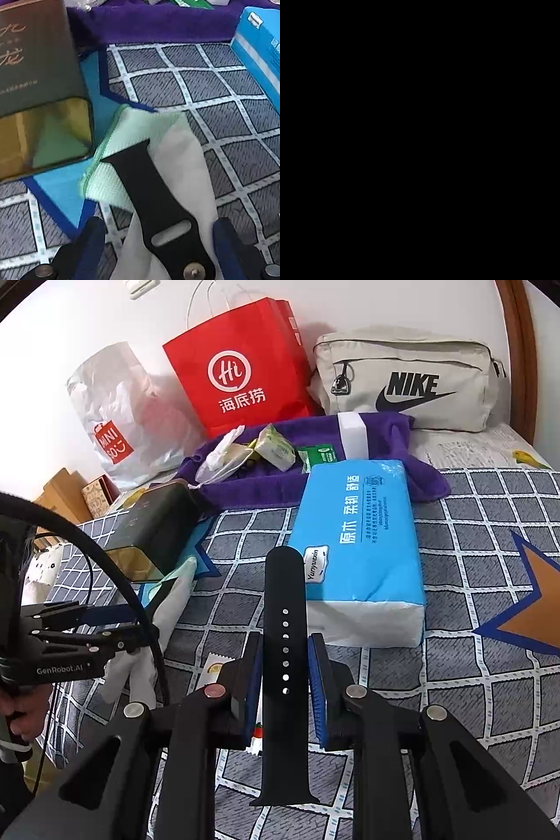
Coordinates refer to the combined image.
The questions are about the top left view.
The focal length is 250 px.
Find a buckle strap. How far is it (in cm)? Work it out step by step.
Position in the image: (159, 214)
Edge pixels: (141, 231), (186, 209)
Size in pixels = sqrt((186 - 141)^2 + (231 - 209)^2) = 50 px
True size ≈ 2.6 cm
Distance from the camera = focal length * true size / size in pixels = 250 * 2.6 / 50 = 13.0 cm
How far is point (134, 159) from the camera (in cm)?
14.7
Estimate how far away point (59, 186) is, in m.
0.147
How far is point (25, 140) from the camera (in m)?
0.117
